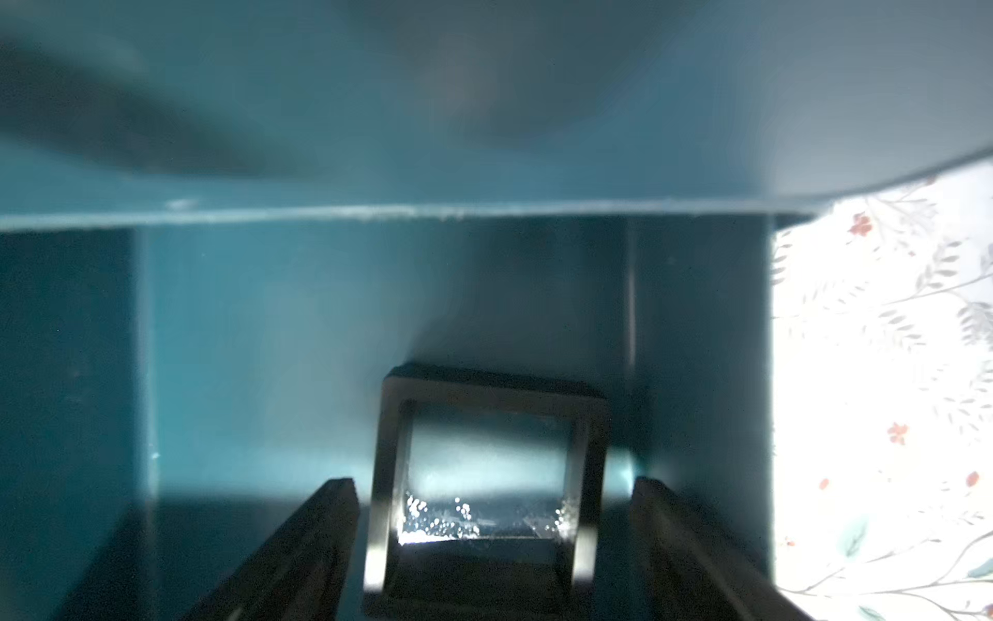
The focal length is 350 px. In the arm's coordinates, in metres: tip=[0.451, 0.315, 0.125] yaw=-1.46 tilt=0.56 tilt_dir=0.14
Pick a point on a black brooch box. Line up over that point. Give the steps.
Black brooch box: at (486, 472)
Spot straight below the gripper: (496, 464)
Gap right in the image ≈ -0.003 m
Gap up in the image ≈ -0.004 m
Image right, in the arm's axes = (cos(yaw), sin(yaw)) = (cos(-1.46), sin(-1.46)) = (0.111, -0.994)
Image up, in the arm's axes = (-sin(yaw), cos(yaw)) = (0.994, 0.111)
Move = gap right · image right + gap up · image up = -0.003 · (0.111, -0.994) + (-0.004) · (0.994, 0.111) = (-0.004, 0.003) m
Goal = tip + move = (0.451, 0.315) + (-0.004, 0.003) = (0.447, 0.318) m
Length of the move = √((-0.004)² + 0.003²) = 0.005 m
Lined up before moving (within 0.02 m)? 0.005 < 0.02, so yes
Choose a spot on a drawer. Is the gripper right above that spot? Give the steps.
Drawer: at (269, 350)
Spot straight below the gripper: (496, 464)
Gap right in the image ≈ -0.082 m
Gap up in the image ≈ 0.037 m
Image right, in the arm's axes = (cos(yaw), sin(yaw)) = (cos(-1.46), sin(-1.46)) = (0.111, -0.994)
Image up, in the arm's axes = (-sin(yaw), cos(yaw)) = (0.994, 0.111)
Move = gap right · image right + gap up · image up = -0.082 · (0.111, -0.994) + 0.037 · (0.994, 0.111) = (0.028, 0.086) m
Goal = tip + move = (0.451, 0.315) + (0.028, 0.086) = (0.479, 0.401) m
Length of the move = √(0.028² + 0.086²) = 0.090 m
Lined up (within 0.02 m)? 0.090 ≥ 0.02, so no
